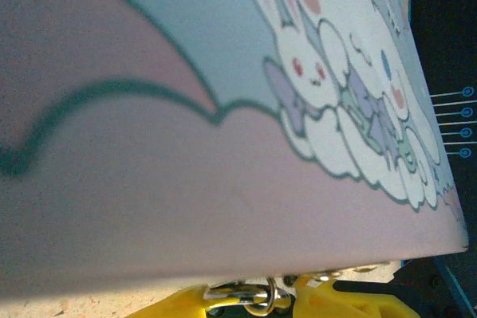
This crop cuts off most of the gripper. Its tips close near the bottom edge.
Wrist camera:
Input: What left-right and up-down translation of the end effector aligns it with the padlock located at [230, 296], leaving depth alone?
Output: Left 0.5 cm and up 1.1 cm
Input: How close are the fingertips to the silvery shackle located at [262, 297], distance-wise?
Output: 1.0 cm
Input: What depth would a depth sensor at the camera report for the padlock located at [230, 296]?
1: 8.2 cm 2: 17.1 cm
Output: 1
